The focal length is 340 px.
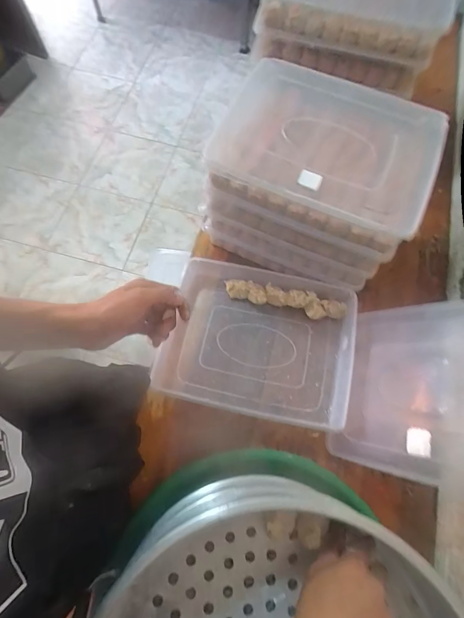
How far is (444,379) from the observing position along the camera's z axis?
1.739ft

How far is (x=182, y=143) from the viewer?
1860 mm

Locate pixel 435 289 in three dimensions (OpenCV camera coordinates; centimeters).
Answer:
(45.9, -4.4, 76.0)

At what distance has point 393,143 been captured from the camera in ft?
1.914

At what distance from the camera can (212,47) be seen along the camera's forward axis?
203.7 centimetres

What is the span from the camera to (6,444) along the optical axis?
263 millimetres

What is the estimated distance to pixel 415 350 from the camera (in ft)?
1.889

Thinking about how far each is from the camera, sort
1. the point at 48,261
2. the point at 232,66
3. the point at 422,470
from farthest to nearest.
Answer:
the point at 232,66
the point at 48,261
the point at 422,470

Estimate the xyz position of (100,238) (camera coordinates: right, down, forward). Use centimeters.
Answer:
(-63.5, -34.0, 163.2)

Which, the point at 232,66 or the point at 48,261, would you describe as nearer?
the point at 48,261

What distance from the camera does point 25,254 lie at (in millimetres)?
1618

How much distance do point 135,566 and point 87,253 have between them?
1517 millimetres

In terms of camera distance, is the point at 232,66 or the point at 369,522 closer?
the point at 369,522

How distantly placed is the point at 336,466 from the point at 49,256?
5.116 feet

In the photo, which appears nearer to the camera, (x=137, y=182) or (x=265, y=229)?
(x=265, y=229)

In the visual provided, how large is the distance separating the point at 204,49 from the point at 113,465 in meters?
2.464

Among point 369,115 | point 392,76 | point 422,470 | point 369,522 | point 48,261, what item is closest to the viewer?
point 369,522

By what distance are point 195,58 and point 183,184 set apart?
3.307ft

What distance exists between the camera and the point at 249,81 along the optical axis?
0.627 m

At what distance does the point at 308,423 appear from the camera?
60.1 centimetres

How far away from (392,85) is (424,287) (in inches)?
17.41

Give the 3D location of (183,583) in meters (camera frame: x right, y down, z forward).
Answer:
(-0.060, 0.338, 0.415)

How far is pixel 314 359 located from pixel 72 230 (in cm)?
143.7
